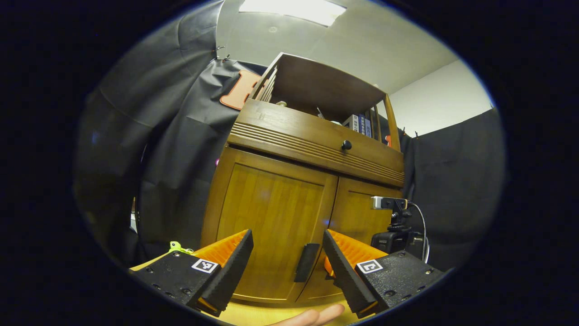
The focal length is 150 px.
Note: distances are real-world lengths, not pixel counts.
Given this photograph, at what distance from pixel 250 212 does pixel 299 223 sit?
101 mm

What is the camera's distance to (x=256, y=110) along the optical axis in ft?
1.049

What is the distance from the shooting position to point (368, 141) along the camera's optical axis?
0.366 metres

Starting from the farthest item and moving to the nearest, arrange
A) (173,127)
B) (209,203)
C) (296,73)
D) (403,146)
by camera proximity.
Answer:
(403,146) > (296,73) > (173,127) > (209,203)

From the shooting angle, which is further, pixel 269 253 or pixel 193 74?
pixel 193 74

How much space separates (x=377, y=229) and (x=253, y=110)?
19.14 inches

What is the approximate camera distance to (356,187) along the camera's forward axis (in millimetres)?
326

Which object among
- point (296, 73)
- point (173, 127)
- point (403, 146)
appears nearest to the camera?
point (173, 127)

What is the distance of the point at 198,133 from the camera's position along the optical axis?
0.561 metres

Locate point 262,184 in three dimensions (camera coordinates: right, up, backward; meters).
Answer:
(-0.051, -0.042, -0.279)

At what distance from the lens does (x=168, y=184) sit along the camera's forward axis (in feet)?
1.420

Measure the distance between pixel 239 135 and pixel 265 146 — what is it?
62 mm

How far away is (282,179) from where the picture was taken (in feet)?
0.952

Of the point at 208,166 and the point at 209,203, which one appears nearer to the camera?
the point at 209,203

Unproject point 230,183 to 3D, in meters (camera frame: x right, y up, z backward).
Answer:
(-0.114, -0.040, -0.265)

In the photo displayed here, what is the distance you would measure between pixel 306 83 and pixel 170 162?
786 millimetres

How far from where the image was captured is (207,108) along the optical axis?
0.608 m

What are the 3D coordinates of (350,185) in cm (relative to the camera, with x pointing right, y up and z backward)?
(15.1, -5.6, -32.4)

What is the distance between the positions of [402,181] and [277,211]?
39.1cm

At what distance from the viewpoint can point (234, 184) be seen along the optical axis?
0.875 ft

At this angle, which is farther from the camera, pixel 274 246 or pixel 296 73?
pixel 296 73

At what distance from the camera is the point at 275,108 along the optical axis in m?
0.336

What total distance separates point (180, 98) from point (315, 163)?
642 mm
